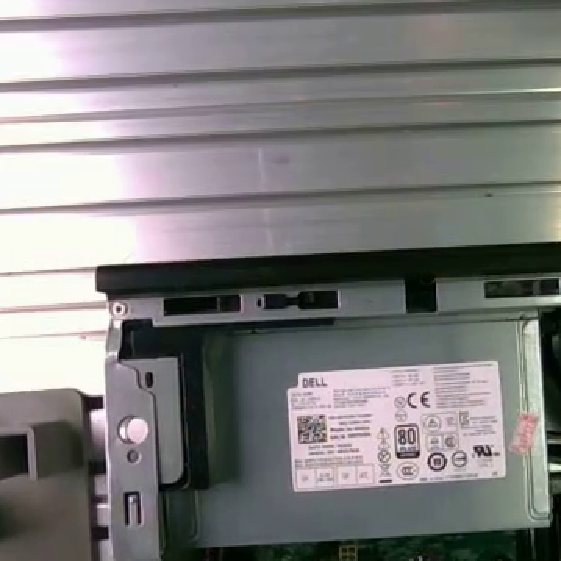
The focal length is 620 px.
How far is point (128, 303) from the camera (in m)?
0.21
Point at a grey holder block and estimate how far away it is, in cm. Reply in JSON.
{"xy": [33, 452], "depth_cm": 33.2}
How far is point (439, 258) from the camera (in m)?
0.21
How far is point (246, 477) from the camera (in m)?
0.22
